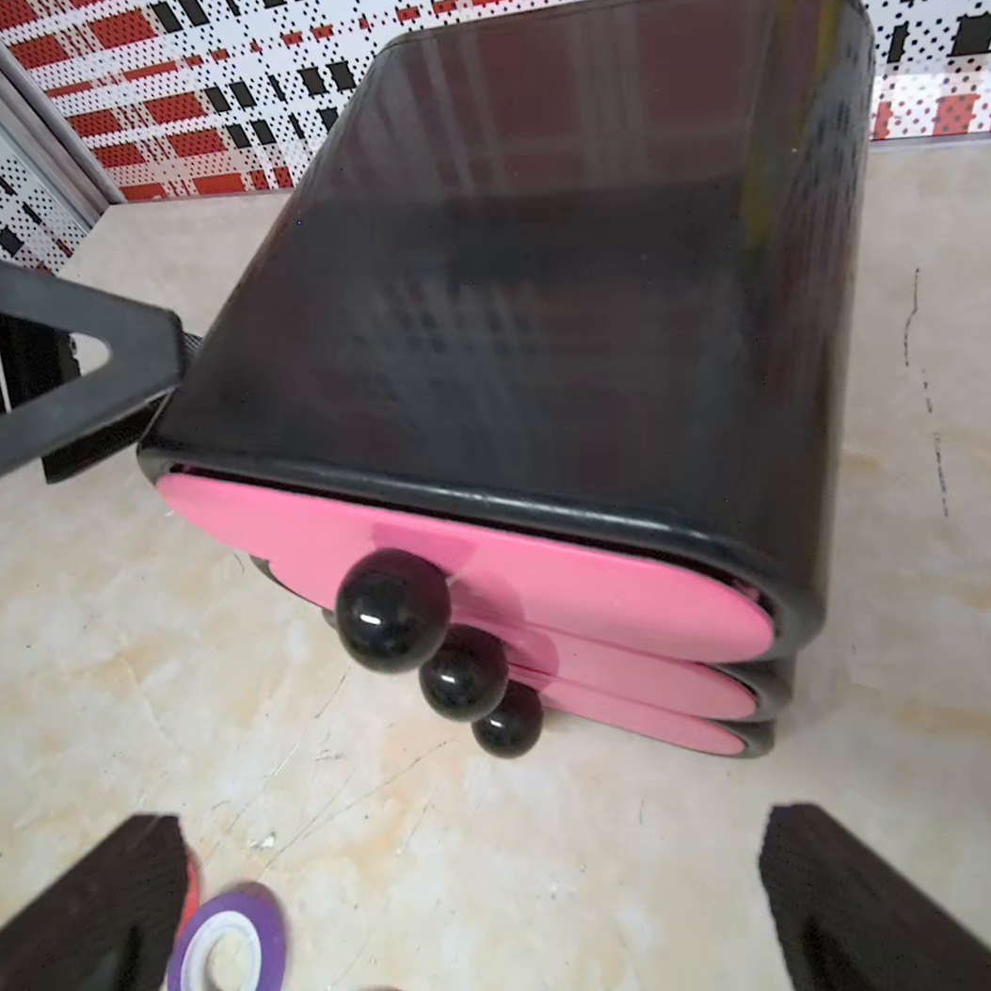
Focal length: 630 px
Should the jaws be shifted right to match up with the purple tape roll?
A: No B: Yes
A
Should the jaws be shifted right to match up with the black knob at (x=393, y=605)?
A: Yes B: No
B
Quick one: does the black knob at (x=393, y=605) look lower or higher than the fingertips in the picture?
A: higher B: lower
A
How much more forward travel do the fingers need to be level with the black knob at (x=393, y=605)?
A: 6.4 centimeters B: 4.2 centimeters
A
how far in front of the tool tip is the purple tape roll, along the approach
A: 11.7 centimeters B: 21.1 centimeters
A
